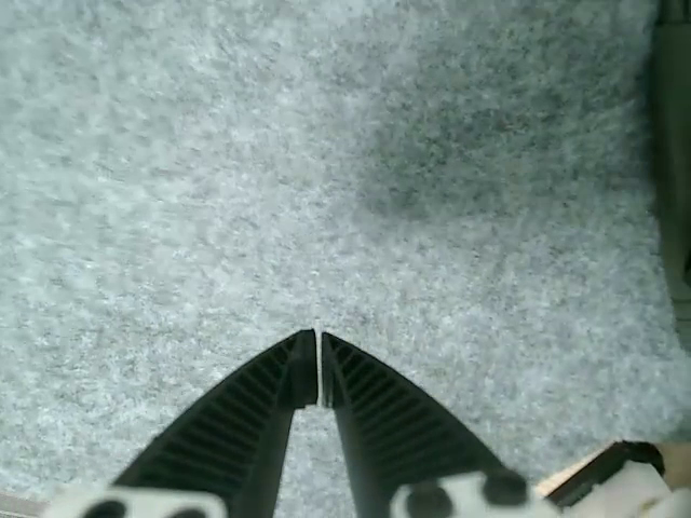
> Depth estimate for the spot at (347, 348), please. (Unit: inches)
about 4.9 inches
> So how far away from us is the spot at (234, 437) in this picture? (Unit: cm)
about 9.2 centimeters
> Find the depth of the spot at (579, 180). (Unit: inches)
about 5.6 inches
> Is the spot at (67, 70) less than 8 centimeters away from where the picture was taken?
no
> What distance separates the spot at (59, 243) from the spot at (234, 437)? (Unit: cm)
about 9.6 centimeters
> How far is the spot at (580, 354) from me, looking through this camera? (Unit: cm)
about 17.1 centimeters
